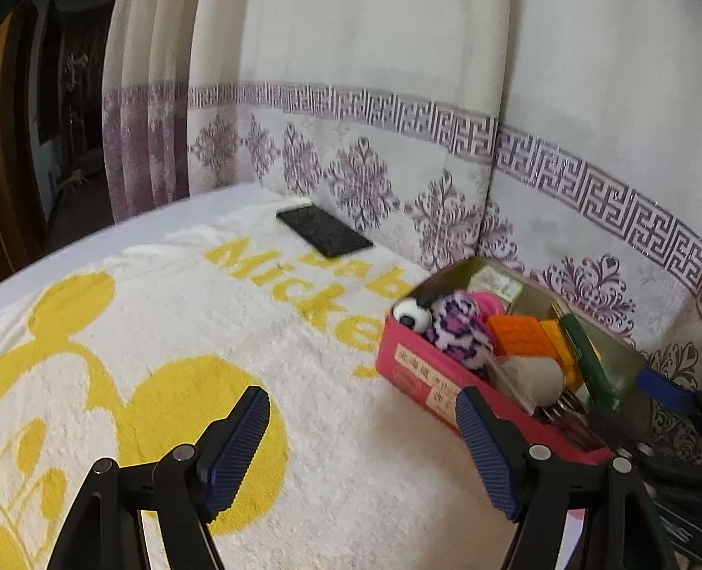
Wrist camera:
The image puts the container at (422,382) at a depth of 217 mm.
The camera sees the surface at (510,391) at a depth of 170 mm.
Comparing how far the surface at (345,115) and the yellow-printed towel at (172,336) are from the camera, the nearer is the yellow-printed towel at (172,336).
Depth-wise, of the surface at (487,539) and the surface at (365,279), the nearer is the surface at (487,539).
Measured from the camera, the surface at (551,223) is 254 mm away.
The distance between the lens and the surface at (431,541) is 138 mm.
